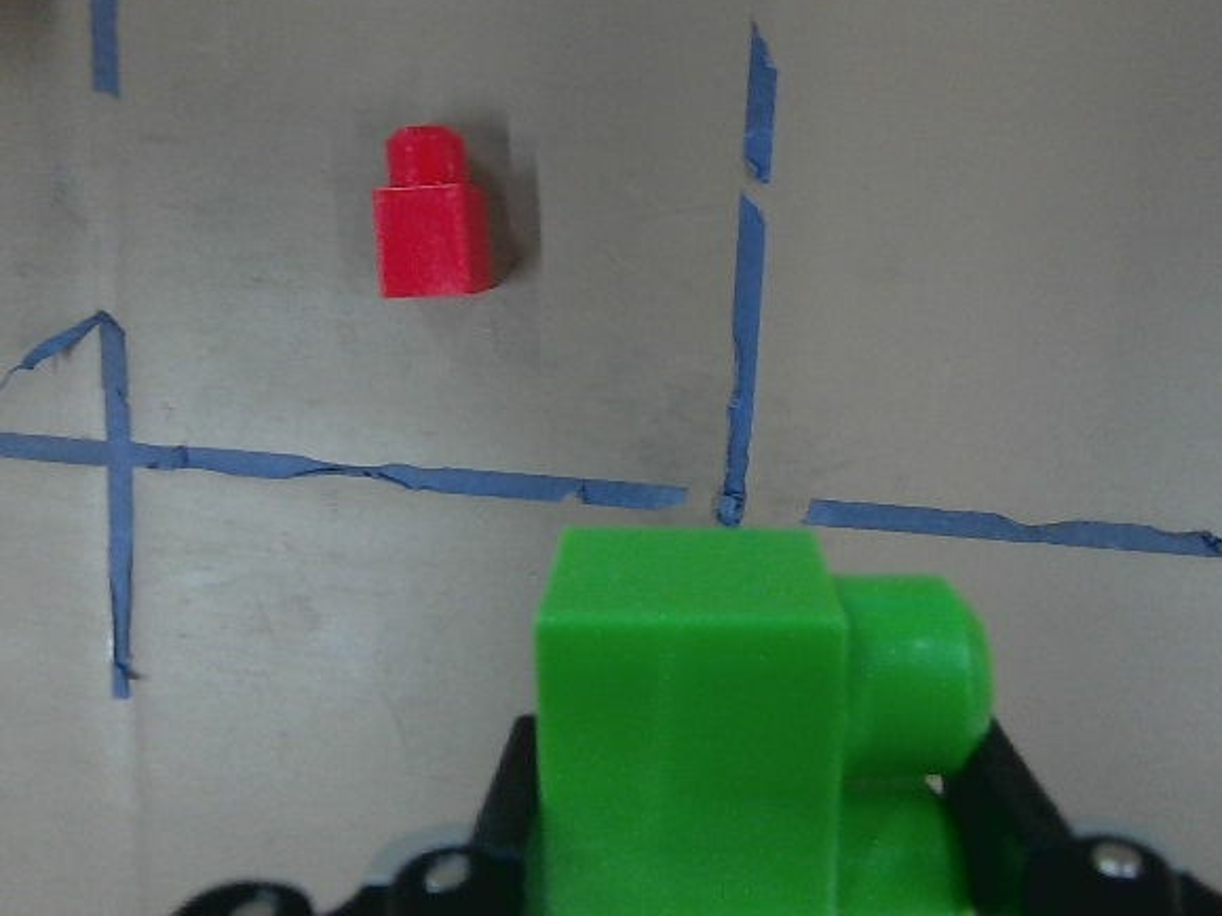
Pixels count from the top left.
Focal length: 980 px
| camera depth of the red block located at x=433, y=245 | 330 millimeters |
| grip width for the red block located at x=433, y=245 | 36 millimeters |
